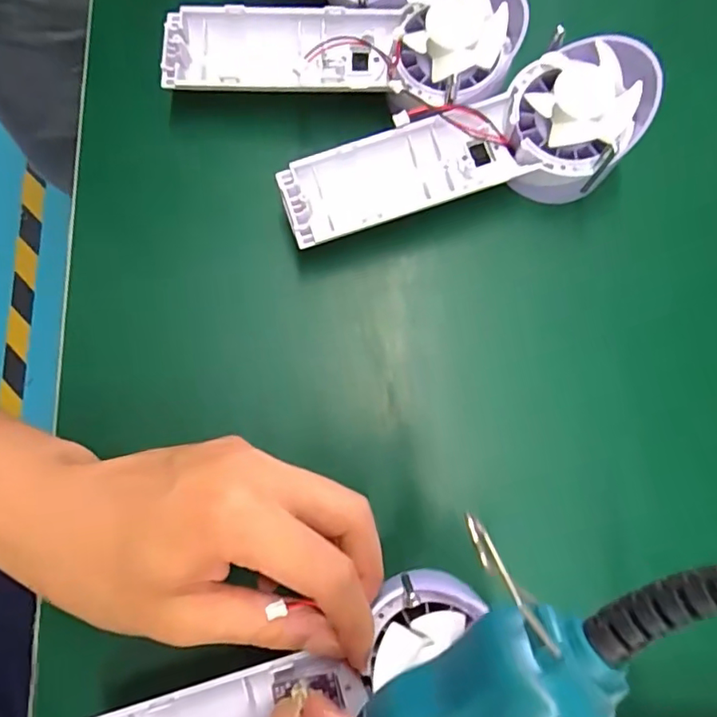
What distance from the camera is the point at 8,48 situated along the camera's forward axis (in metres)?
0.445

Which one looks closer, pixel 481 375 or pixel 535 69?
pixel 535 69

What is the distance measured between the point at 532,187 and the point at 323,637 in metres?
0.228

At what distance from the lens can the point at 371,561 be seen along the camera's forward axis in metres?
0.224

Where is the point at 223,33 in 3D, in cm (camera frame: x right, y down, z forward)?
(-7.2, -17.2, 28.9)

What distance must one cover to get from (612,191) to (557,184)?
0.140 ft

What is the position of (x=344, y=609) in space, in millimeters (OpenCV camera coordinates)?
(-5, 92, 199)

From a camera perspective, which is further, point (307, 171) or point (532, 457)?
point (532, 457)

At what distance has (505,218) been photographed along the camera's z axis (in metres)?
0.297

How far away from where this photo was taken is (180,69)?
0.909ft

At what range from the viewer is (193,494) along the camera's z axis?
0.192 metres

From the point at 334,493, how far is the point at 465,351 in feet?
0.522

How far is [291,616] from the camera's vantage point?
20.6 centimetres

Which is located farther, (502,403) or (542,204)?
(502,403)

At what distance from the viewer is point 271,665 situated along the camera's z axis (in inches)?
8.67

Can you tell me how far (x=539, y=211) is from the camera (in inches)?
11.52

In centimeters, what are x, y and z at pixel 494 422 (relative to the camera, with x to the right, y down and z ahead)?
(9.1, 4.3, 36.3)

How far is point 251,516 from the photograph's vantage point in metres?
0.187

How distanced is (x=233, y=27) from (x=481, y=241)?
0.174 meters

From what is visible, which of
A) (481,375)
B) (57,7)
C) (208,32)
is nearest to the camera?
(208,32)

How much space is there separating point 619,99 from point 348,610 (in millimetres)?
247

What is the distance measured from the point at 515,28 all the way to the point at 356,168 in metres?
0.099

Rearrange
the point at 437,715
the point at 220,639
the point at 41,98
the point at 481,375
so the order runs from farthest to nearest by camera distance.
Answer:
the point at 41,98 → the point at 481,375 → the point at 220,639 → the point at 437,715
